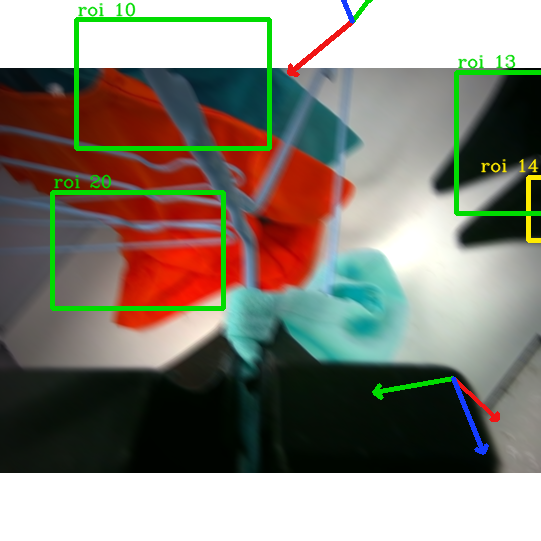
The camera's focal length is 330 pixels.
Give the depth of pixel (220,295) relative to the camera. around 55.6 cm
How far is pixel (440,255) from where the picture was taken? around 47.5 cm
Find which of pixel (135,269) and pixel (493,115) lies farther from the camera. pixel (135,269)
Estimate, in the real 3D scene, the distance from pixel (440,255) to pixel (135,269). around 50.8 cm
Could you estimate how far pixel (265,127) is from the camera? around 39.7 cm
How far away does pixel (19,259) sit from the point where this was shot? around 62.3 cm
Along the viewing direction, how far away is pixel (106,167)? around 41.6 cm
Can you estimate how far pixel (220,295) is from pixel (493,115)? around 43.2 cm
